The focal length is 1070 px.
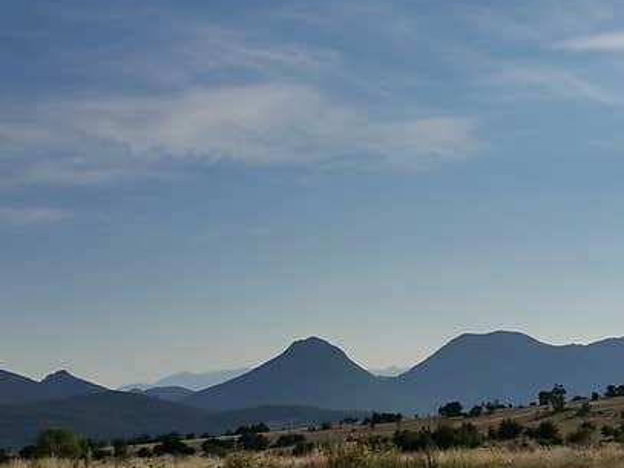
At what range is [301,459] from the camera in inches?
1079

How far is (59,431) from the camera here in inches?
2591

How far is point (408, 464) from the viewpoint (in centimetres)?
2495

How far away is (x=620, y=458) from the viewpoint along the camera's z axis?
25.9 metres

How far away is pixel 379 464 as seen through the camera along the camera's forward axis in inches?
964

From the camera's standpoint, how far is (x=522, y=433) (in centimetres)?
5807

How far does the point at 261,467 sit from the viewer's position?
25.7m

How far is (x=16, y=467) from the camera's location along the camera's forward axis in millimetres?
39063
